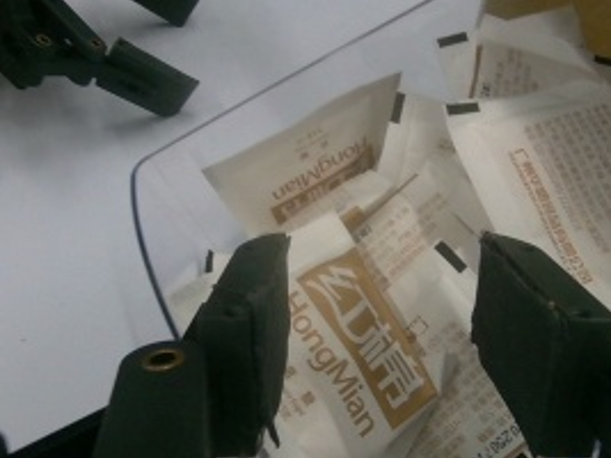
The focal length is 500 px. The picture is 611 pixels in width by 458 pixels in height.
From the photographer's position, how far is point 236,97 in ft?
0.830

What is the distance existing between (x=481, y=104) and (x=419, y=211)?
0.104ft

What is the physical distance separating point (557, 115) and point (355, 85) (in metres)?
0.059

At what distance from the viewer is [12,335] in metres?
0.179

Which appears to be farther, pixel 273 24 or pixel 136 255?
pixel 273 24

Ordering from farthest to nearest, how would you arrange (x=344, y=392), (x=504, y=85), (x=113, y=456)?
(x=504, y=85)
(x=344, y=392)
(x=113, y=456)

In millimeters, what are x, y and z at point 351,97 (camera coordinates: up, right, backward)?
(41, 14, -154)

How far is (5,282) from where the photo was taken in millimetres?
193

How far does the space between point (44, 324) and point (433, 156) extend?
0.145 meters

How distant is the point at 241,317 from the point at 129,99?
19.0 centimetres

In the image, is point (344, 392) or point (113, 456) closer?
point (113, 456)

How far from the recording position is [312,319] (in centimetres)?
12.0

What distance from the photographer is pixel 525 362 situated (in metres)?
0.073

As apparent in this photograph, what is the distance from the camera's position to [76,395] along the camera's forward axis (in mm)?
164

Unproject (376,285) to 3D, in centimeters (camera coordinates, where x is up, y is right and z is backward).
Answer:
(-1.4, 1.8, -12.4)

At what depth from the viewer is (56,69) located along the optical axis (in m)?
0.204

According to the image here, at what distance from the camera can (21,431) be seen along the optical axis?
0.158m

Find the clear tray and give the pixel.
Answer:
[154,182]
